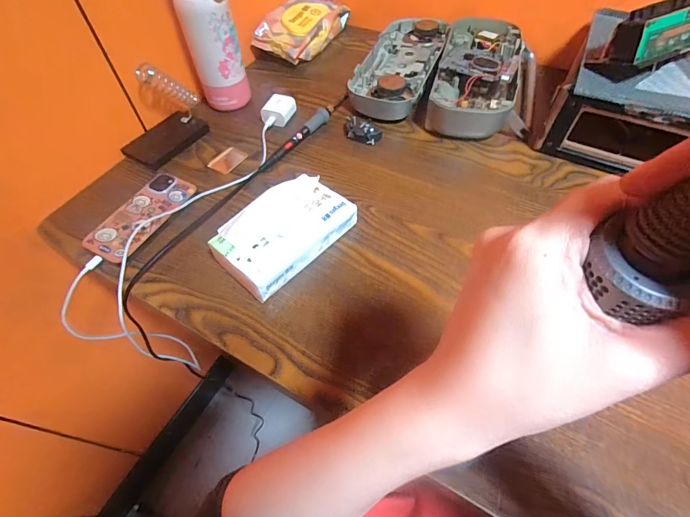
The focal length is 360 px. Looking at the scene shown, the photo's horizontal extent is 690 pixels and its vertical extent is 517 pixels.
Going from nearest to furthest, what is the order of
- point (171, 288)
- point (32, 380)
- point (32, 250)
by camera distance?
point (171, 288) → point (32, 250) → point (32, 380)

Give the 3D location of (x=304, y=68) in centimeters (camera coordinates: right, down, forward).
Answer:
(-7.4, -34.0, 65.0)

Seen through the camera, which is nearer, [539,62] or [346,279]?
[346,279]

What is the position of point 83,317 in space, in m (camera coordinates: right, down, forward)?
(-0.442, 0.099, 0.579)

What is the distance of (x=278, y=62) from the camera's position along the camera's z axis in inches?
25.88

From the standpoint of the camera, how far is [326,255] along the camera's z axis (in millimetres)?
419

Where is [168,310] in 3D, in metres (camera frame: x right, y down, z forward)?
(-0.193, 0.057, 0.378)

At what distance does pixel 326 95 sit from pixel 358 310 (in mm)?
410

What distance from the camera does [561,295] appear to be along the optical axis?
4.82 inches

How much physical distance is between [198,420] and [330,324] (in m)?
0.86

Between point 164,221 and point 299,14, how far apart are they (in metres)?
0.47

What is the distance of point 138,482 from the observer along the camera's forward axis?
88.5cm

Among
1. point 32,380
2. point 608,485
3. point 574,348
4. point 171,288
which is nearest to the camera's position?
point 574,348

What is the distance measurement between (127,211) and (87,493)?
2.519 ft

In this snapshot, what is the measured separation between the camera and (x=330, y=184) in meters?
0.48

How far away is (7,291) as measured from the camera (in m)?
0.45

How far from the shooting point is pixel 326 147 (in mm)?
528

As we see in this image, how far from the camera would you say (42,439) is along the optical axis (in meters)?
0.67

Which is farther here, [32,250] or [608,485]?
[32,250]

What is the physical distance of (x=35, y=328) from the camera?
0.54 meters

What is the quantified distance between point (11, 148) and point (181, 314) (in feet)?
0.87

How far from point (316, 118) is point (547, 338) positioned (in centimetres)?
48.5

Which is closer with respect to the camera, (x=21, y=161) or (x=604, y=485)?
(x=604, y=485)
